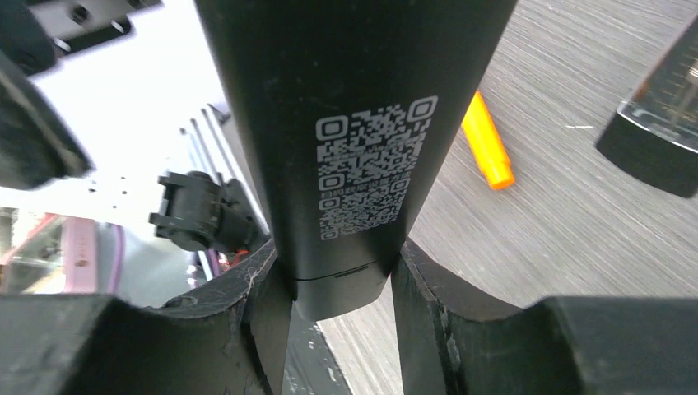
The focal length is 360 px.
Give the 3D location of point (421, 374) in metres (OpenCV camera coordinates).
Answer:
(0.017, 0.043, 0.086)

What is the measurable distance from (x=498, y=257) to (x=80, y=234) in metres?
0.741

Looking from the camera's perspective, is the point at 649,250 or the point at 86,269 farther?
the point at 86,269

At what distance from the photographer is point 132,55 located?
0.567 m

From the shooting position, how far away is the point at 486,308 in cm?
7.0

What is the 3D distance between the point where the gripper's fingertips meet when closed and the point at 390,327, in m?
0.281

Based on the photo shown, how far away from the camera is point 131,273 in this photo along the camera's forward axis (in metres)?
0.625

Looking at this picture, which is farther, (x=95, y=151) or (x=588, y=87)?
(x=95, y=151)

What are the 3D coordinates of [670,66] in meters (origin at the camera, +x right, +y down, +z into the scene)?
(0.231, -0.096, 0.255)

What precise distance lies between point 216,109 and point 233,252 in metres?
0.337

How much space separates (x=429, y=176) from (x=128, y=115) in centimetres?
71.3

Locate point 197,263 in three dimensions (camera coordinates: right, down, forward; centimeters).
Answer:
(-24.3, 10.3, 56.3)

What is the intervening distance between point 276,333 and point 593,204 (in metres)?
0.359

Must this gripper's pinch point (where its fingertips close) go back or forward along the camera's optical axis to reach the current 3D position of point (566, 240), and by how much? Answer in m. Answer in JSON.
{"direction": "forward", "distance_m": 0.200}

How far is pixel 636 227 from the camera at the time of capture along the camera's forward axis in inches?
12.88

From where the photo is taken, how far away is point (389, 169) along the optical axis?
2.65 inches

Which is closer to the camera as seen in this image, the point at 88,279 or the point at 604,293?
the point at 604,293

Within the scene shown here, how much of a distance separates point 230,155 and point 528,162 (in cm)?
46.8

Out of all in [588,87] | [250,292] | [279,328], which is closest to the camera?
[250,292]

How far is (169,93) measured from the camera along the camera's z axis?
0.645 m

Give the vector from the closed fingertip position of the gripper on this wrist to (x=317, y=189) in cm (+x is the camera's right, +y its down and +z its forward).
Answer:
(-0.3, -1.9, -8.3)

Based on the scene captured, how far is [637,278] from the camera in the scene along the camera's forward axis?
31.4cm

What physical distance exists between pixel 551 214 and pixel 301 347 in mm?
321

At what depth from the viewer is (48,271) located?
722mm

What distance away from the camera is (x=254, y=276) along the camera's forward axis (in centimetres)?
9.2

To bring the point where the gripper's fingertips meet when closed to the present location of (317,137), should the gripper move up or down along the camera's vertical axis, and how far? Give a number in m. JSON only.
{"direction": "up", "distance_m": 0.026}

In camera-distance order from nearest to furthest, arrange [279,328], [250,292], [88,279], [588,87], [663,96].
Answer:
1. [250,292]
2. [279,328]
3. [663,96]
4. [588,87]
5. [88,279]
